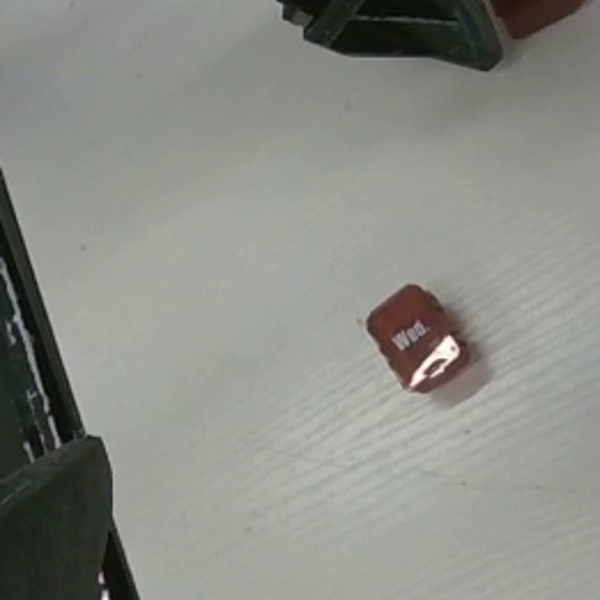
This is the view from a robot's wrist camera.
**The red box at column 424, row 345 — how wide is it in reality? Use cm. Leave out the unit.**
3.0

